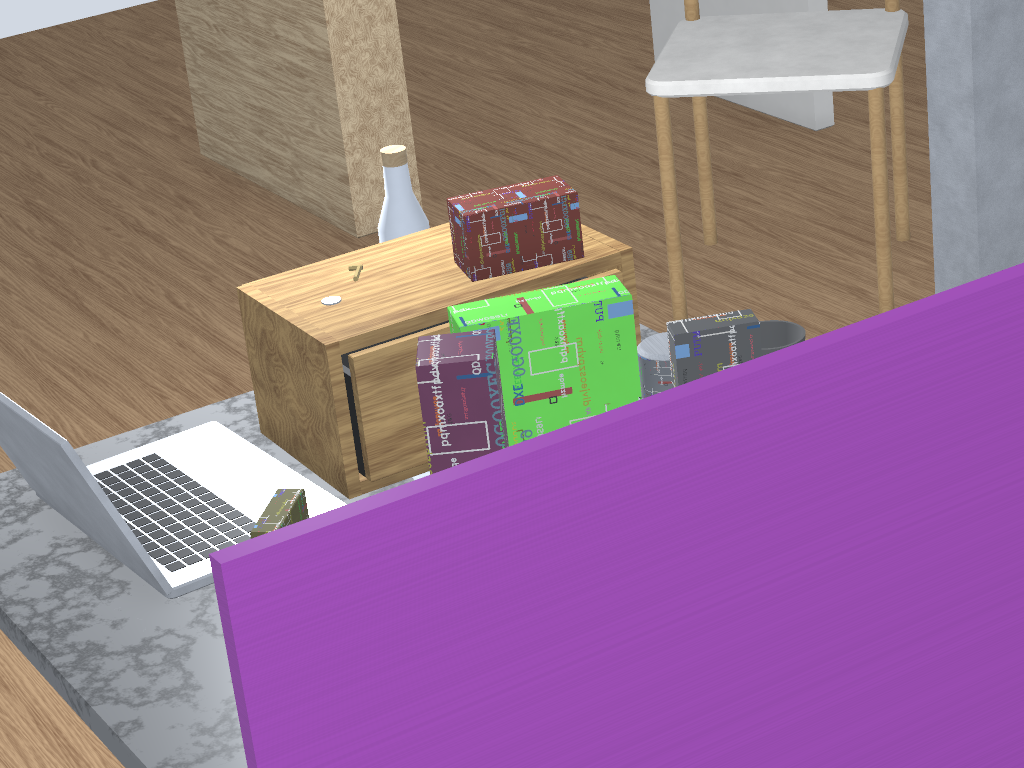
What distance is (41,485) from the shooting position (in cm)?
248.2

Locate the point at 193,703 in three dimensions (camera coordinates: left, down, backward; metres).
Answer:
(0.282, 0.283, -2.129)

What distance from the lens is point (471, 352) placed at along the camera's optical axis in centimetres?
212.4

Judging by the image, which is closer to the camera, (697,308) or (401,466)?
(401,466)

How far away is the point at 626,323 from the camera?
230.9cm

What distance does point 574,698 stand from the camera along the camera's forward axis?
1.865 meters

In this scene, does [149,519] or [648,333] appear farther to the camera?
[648,333]

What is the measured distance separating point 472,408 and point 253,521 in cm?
39.0

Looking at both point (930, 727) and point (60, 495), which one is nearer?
point (930, 727)

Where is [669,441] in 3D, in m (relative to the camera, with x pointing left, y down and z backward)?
(-0.120, 0.044, -1.838)

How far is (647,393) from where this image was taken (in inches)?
96.03

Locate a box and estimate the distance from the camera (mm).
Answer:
[515, 228], 2506 mm

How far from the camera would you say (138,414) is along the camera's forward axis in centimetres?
431.8

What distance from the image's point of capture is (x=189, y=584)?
2.316 meters

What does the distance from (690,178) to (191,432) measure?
8.750 ft

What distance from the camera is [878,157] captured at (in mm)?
4225

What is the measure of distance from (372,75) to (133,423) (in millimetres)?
1035

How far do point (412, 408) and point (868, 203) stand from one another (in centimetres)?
260.2
